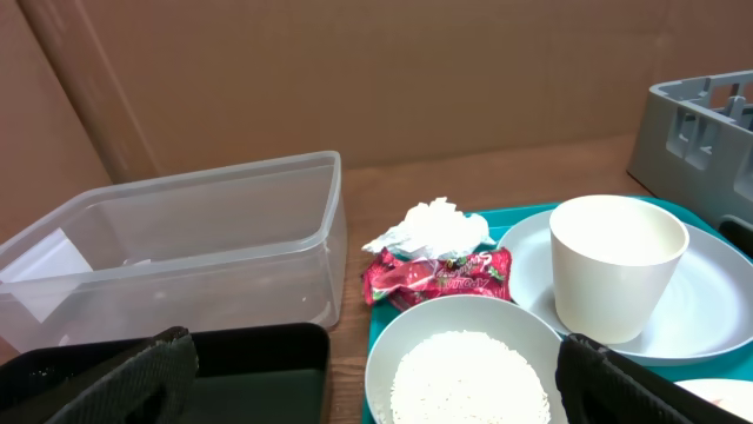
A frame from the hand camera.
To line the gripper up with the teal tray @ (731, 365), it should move 225 millimeters right and 121 millimeters down.
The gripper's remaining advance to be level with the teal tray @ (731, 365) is 104 millimeters.
